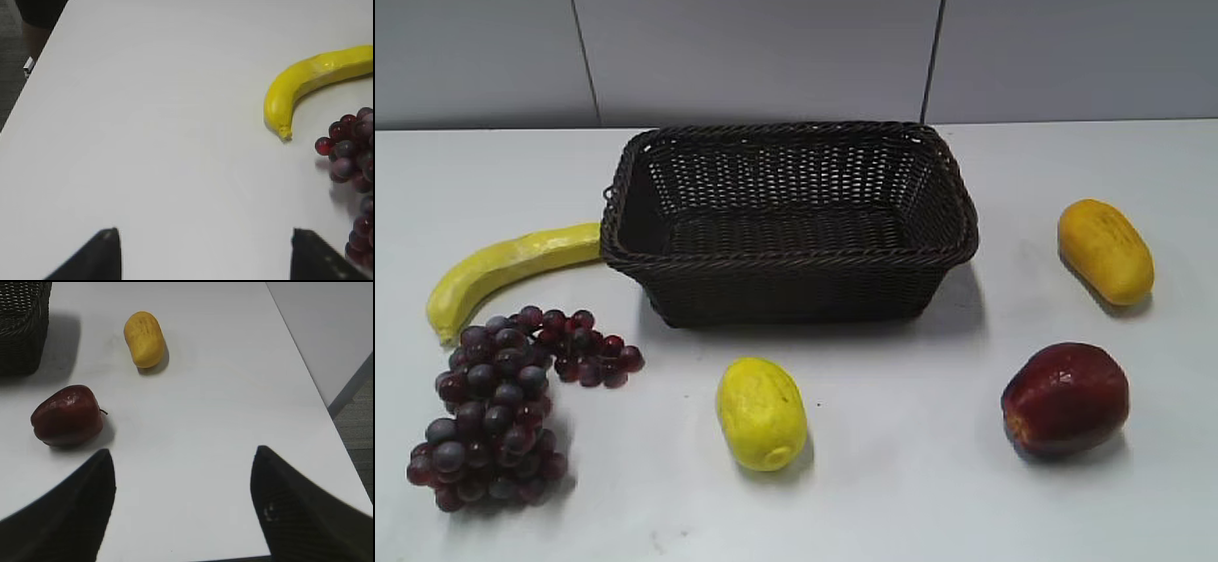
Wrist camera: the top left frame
The banana located at 286,92 lies at a distance from the spot at pixel 243,109 of about 54 millimeters.
Seen from the camera, the banana located at 286,92 lies at a depth of 457 millimeters.
Looking through the camera, the spot at pixel 110,89 is about 515 millimeters away.
Taking depth into account, the spot at pixel 45,159 and the spot at pixel 110,89 are 123 millimeters apart.
The camera's distance to the spot at pixel 72,156 comes out to 445 millimeters.
